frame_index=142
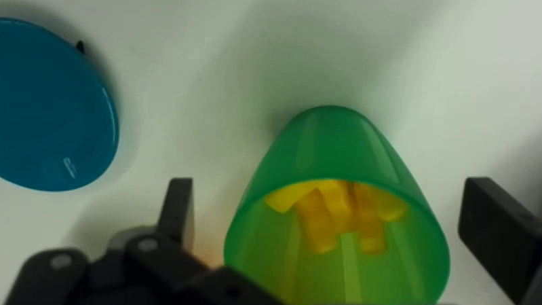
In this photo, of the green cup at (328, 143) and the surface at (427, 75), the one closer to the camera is the green cup at (328, 143).
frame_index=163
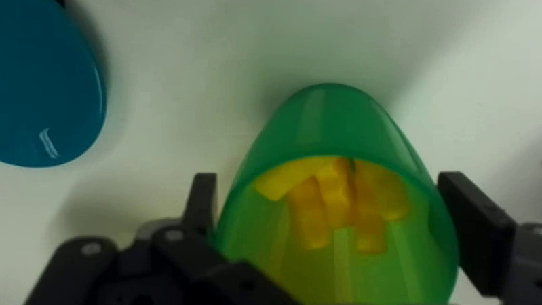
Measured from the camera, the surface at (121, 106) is 8.6 inches away.
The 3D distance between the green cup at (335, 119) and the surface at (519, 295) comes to 3.2 inches.
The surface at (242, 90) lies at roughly 8.3 inches from the camera.
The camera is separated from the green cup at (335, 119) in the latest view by 6.5 inches.
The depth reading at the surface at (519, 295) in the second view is 3.8 inches.
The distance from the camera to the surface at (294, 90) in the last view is 8.2 inches.
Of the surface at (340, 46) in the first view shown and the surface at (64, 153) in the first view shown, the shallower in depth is the surface at (340, 46) in the first view shown.
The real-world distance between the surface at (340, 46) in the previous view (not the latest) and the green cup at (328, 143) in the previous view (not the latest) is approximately 2.0 inches.
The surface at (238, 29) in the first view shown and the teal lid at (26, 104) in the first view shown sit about 4.5 inches from each other.
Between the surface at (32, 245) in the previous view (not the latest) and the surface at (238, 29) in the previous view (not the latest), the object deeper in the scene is the surface at (32, 245) in the previous view (not the latest).
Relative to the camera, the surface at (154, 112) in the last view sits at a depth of 8.7 inches.
